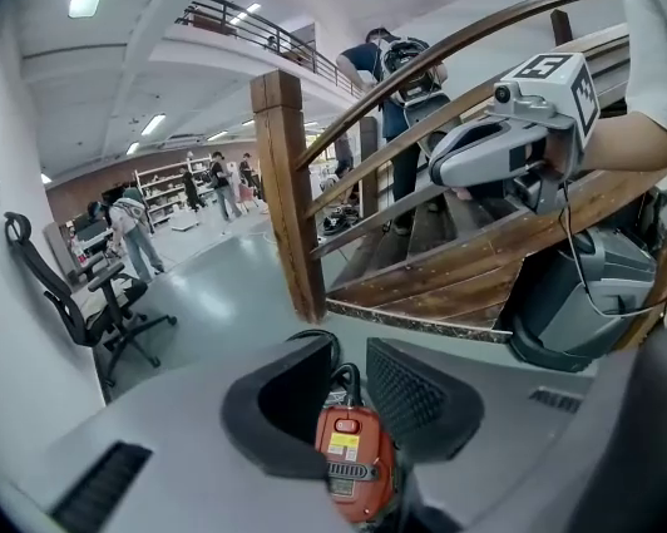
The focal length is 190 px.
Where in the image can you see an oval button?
[346,424]

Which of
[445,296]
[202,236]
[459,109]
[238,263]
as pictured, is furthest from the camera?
[202,236]

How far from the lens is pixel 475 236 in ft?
2.077

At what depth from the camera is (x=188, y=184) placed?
460.0 centimetres

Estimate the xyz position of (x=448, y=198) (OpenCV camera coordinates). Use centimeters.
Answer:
(87.6, -50.9, 123.1)

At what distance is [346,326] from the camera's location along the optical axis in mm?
1145

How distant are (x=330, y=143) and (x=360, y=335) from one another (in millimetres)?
991

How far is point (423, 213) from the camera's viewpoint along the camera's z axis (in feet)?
4.656

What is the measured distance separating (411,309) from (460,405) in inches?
39.65

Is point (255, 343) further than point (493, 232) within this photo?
Yes

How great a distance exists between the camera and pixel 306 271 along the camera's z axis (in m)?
0.941

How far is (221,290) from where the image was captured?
1574mm

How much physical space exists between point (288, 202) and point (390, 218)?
0.422 metres

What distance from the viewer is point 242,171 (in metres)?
4.789

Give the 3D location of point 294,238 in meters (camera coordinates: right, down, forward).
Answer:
(-0.183, -0.126, 0.855)

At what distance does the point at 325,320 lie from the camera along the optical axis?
1.207 meters

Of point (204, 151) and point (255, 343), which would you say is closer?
point (255, 343)

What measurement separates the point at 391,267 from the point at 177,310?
68.07 inches
